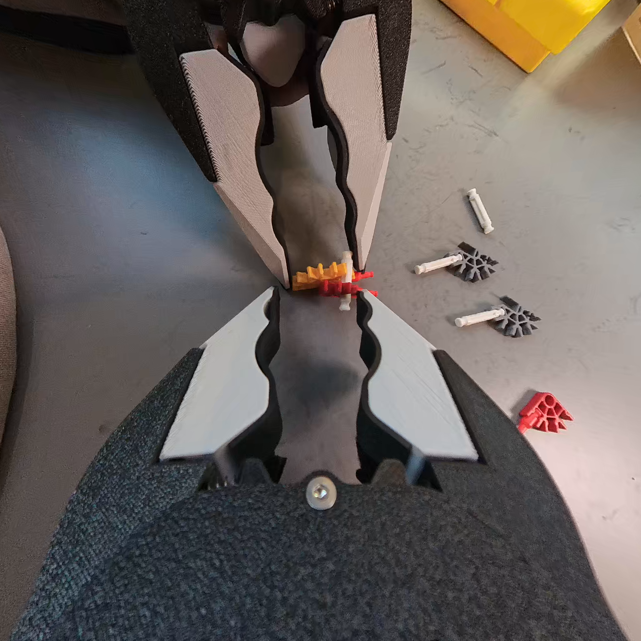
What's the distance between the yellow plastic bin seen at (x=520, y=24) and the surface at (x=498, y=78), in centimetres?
3.1 centimetres
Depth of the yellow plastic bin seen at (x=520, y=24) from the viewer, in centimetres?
20.4 centimetres
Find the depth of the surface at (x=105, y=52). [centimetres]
17.5 centimetres
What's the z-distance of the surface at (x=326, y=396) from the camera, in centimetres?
15.3 centimetres
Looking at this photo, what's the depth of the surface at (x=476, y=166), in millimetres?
205 millimetres
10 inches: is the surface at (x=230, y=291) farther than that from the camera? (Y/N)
N
